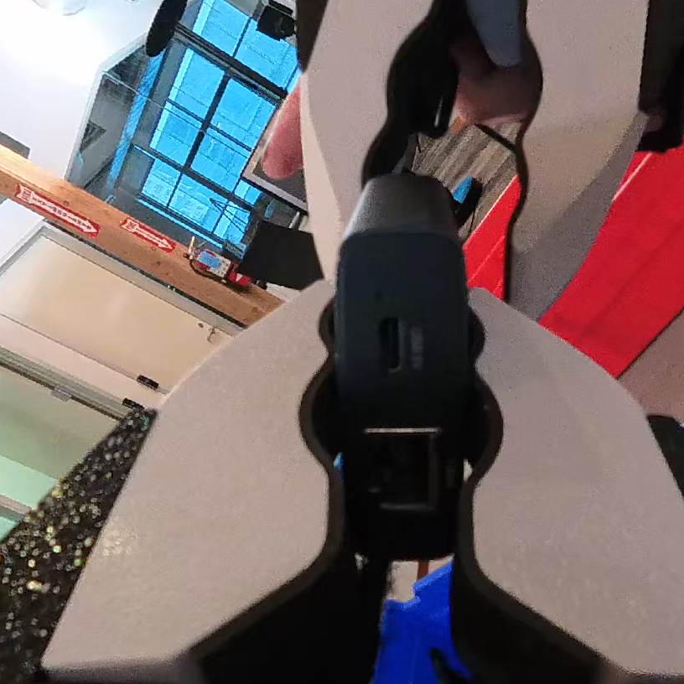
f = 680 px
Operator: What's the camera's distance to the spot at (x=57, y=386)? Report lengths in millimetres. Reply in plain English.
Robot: Depth: 4740 millimeters.
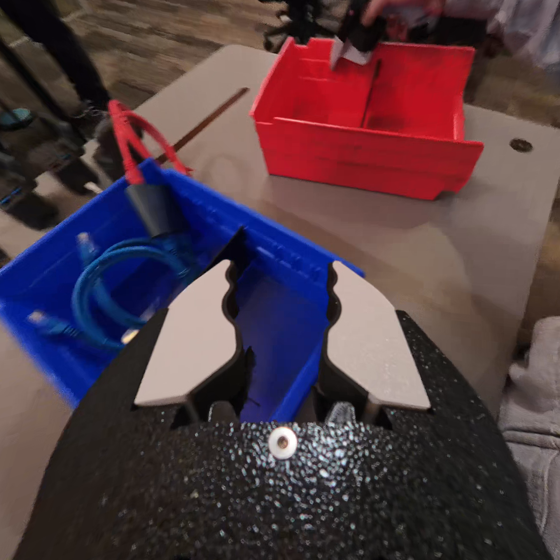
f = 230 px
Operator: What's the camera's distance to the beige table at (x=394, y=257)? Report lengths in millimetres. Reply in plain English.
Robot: Depth: 322 millimeters.
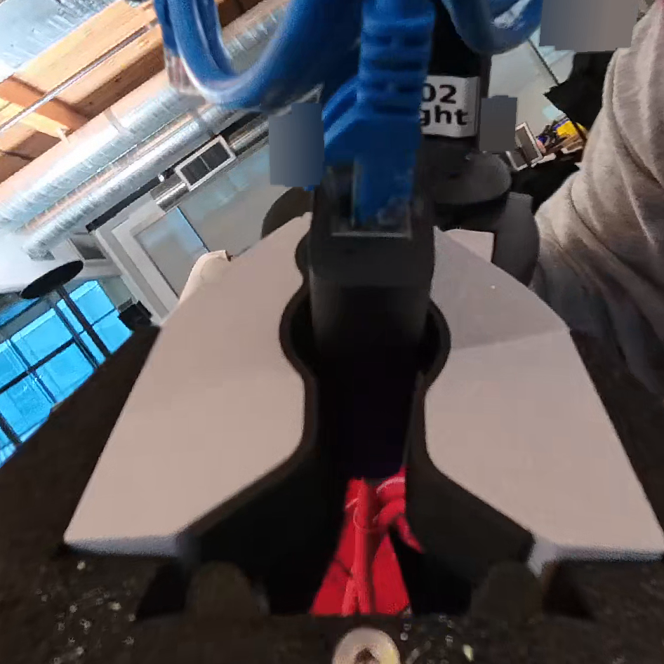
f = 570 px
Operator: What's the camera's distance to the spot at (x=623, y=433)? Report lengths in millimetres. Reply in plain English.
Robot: Depth: 76 millimeters.
